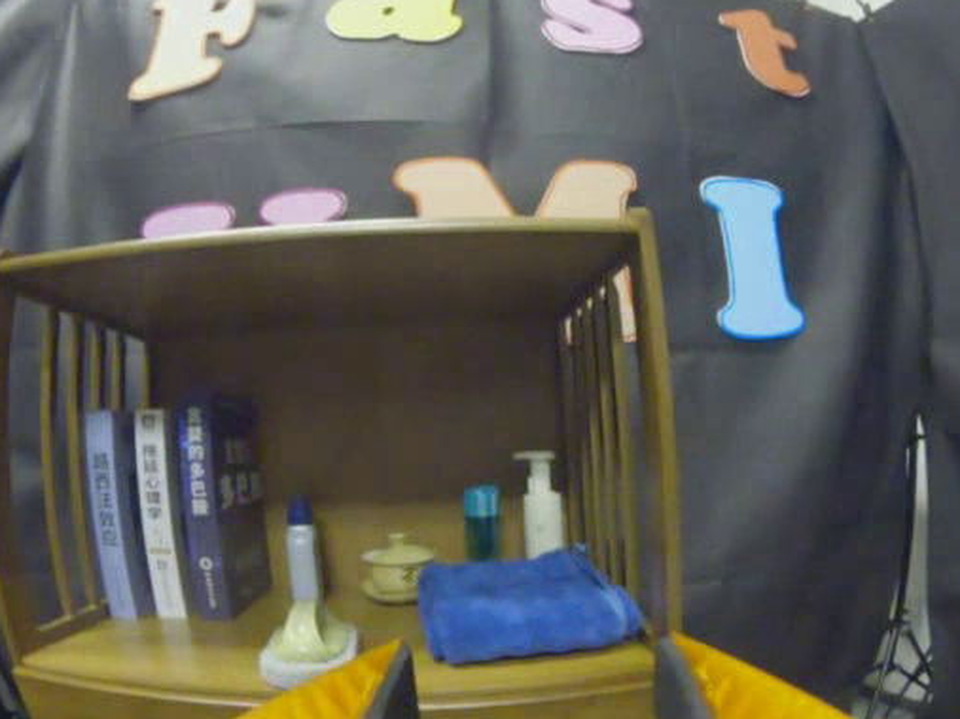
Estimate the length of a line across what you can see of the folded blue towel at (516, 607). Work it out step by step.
Actual size ≈ 17.2 cm
Opposite edges: (418, 620), (629, 594)
Size in the image = sqrt((629 - 418)^2 + (620 - 594)^2) = 213 px
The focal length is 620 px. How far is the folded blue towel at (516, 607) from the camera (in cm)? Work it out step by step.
Depth = focal length * actual size / size in the image = 620 * 17.2 / 213 = 50.1 cm
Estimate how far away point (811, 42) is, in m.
1.011
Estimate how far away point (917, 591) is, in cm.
99.5
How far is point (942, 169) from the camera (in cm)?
90.6
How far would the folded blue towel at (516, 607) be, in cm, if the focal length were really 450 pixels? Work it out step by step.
Depth = focal length * actual size / size in the image = 450 * 17.2 / 213 = 36.3 cm
